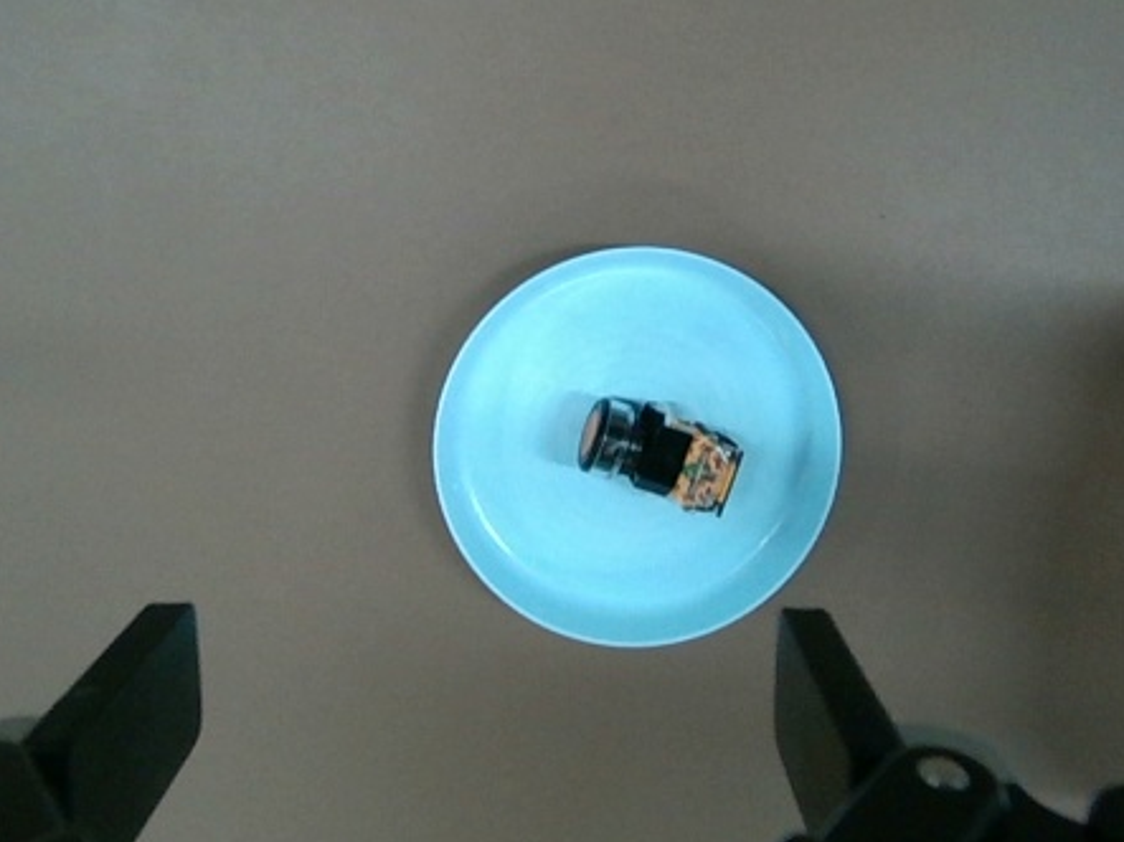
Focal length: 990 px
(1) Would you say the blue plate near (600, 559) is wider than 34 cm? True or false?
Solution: false
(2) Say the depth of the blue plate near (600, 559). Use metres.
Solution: 0.468 m
